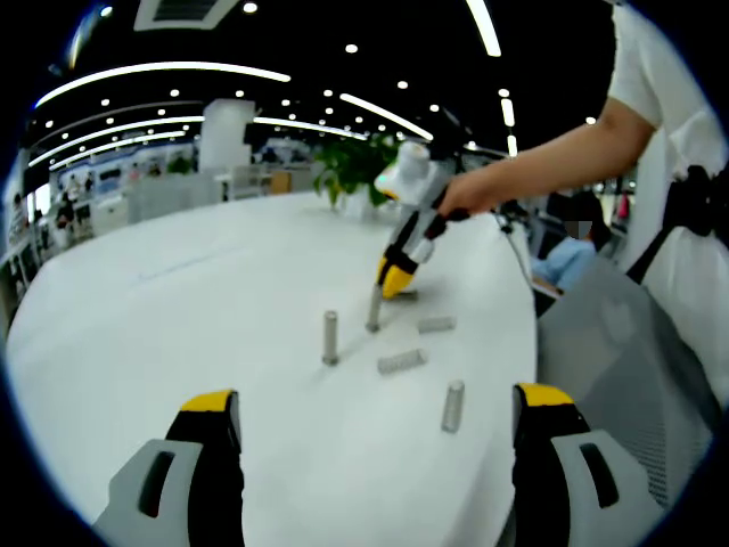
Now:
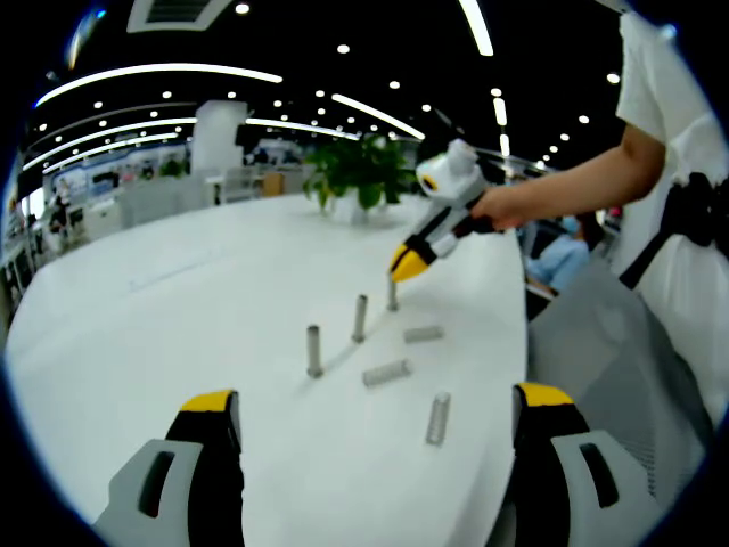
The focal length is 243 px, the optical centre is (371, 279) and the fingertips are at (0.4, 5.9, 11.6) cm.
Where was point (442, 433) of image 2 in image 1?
[457, 421]
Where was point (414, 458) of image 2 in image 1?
[427, 447]
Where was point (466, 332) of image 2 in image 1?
[479, 323]
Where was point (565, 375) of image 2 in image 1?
[573, 370]
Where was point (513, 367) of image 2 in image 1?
[525, 357]
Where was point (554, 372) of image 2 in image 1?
[561, 368]
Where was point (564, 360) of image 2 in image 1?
[571, 356]
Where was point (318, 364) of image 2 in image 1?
[334, 351]
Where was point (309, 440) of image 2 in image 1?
[323, 428]
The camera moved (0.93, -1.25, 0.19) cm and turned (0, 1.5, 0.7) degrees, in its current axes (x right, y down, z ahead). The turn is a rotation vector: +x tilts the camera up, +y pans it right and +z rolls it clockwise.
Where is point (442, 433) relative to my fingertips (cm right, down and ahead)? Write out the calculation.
Match in image 1: (457, 421)
Lens distortion: too large to triangulate
Depth ≈ 17.6 cm
Right of the camera ≈ 6.2 cm
Down from the camera ≈ 13.5 cm
From the fingertips = (right, down, depth) - fingertips = (6.2, 13.5, 17.6) - (0.4, 5.9, 11.6) = (5.8, 7.6, 6.0) cm
Between the fingers? no
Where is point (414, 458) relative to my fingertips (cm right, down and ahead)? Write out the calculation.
Match in image 1: (427, 447)
Lens distortion: too large to triangulate
Depth ≈ 15.3 cm
Right of the camera ≈ 3.4 cm
Down from the camera ≈ 14.3 cm
From the fingertips = (right, down, depth) - fingertips = (3.4, 14.3, 15.3) - (0.4, 5.9, 11.6) = (3.0, 8.4, 3.7) cm
Between the fingers? no
